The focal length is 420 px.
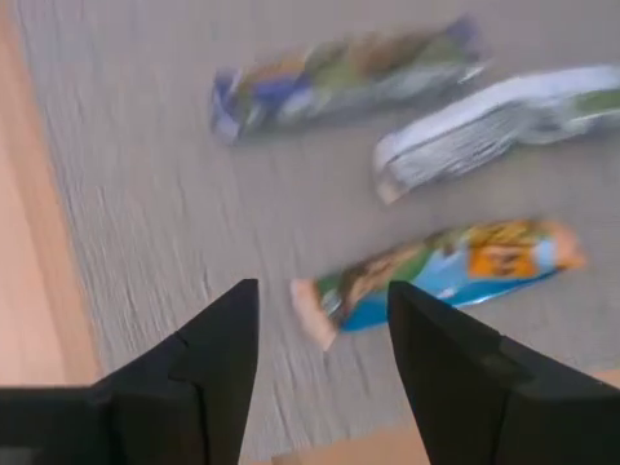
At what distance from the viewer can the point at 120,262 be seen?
0.715ft

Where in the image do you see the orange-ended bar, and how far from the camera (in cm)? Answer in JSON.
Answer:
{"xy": [441, 274], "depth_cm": 18.7}

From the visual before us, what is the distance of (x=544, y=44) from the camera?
208 mm

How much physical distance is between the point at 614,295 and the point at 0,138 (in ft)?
1.085

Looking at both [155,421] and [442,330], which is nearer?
[155,421]

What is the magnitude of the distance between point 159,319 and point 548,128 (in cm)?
20.8

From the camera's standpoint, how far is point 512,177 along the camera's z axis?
20.6 centimetres

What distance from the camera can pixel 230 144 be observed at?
0.215 meters

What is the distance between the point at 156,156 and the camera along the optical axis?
218 mm

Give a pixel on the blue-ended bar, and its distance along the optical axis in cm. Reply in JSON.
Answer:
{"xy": [337, 72], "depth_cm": 19.0}

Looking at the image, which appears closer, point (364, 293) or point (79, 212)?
point (364, 293)

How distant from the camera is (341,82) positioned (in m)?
0.189

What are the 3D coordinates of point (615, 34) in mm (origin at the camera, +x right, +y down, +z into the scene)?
(146, -95, 206)

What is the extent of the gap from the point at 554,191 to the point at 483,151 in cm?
5.1

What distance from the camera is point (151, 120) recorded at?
0.718 feet

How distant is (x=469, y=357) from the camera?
69 millimetres

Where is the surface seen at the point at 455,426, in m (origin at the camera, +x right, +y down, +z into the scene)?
(0.026, 0.034, 0.075)

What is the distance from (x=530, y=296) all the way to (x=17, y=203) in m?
0.274

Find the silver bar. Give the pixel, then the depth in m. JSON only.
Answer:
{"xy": [512, 118], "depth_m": 0.182}

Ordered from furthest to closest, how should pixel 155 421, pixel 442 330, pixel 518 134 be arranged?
pixel 518 134, pixel 442 330, pixel 155 421
